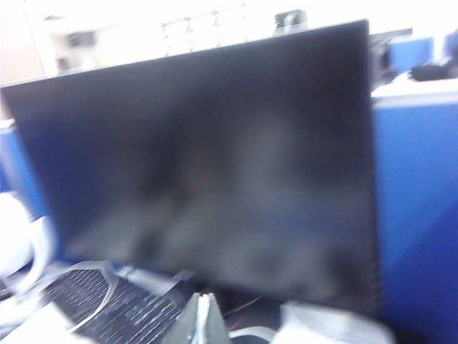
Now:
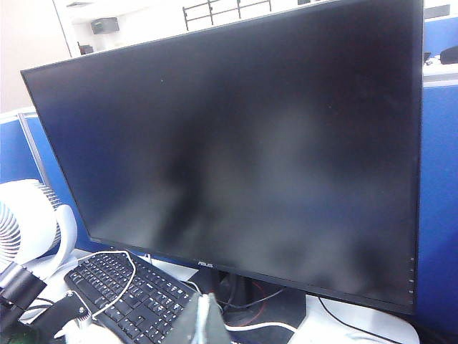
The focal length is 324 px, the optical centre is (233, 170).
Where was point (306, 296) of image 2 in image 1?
[280, 306]
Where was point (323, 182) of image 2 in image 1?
[293, 193]
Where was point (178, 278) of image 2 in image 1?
[155, 293]
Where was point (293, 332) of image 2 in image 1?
[269, 341]
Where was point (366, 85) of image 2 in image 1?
[328, 106]
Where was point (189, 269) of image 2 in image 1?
[166, 284]
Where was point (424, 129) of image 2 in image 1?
[384, 145]
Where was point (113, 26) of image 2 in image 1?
[90, 39]
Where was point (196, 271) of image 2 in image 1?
[173, 285]
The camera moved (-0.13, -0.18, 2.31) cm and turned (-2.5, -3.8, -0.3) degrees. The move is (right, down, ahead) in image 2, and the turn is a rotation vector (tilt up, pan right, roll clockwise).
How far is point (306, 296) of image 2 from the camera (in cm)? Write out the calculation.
Match in image 1: (280, 306)
Lens distortion: small
Without the rotation = (280, 306) rotated by (2.5, 3.8, 0.3) degrees = (301, 291)
Disparity in x = 301 - 306 = -5 px, too small to triangulate
Depth by eye ≈ 55.8 cm
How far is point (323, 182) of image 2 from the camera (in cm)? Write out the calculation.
Match in image 1: (293, 193)
Lens distortion: small
Without the rotation = (293, 193) rotated by (2.5, 3.8, 0.3) degrees = (315, 179)
Disparity in x = 315 - 323 = -8 px, too small to triangulate
Depth by eye ≈ 34.0 cm
